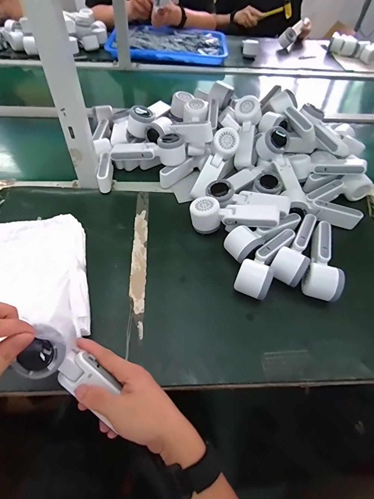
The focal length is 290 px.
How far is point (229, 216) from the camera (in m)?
0.538
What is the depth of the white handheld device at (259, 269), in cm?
52.9
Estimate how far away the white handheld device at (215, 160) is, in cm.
63.6
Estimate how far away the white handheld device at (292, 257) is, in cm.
53.9
